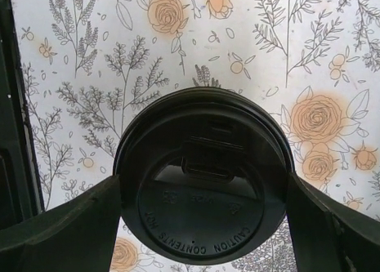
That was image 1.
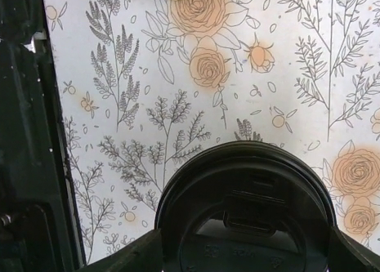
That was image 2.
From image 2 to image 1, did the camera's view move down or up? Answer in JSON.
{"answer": "down"}
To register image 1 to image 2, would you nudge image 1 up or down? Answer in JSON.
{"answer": "down"}
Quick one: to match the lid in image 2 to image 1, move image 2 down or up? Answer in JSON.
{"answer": "up"}
